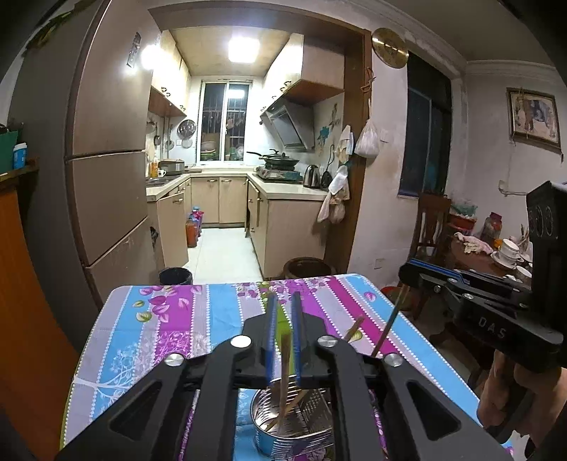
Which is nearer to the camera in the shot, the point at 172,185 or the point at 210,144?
the point at 172,185

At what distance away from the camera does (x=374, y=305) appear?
53.3 centimetres

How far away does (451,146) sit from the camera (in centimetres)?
155.3

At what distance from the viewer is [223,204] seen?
9.468 ft

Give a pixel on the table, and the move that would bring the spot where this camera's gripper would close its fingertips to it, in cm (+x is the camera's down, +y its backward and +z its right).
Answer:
[169, 320], offset (14.0, -28.7, -25.1)

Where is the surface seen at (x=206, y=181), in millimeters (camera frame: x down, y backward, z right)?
(-808, -2718, -1012)

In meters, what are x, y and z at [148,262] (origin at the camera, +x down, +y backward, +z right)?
(0.109, -0.994, -0.709)

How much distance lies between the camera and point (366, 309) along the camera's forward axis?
1.698 ft

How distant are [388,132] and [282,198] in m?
0.912

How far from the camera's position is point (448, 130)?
4.875ft

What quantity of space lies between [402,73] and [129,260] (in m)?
2.067

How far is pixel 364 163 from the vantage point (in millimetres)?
1289

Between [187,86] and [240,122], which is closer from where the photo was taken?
[187,86]

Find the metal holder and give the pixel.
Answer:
(284, 426)

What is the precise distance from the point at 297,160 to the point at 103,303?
204.7 cm

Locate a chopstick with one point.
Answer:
(282,397)

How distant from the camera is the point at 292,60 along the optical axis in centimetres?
135.6

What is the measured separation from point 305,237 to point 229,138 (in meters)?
2.296

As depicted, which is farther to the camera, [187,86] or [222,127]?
[222,127]

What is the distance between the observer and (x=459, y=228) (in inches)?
57.37
